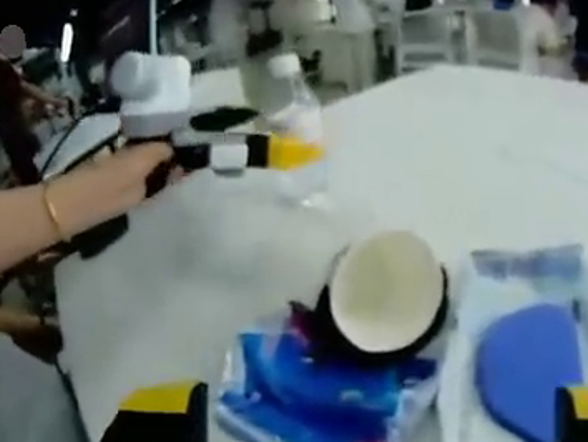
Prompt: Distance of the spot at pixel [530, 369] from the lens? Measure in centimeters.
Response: 17.1 cm

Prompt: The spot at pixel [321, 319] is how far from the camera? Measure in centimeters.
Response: 25.3 cm

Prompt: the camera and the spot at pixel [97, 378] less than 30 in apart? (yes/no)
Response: Yes

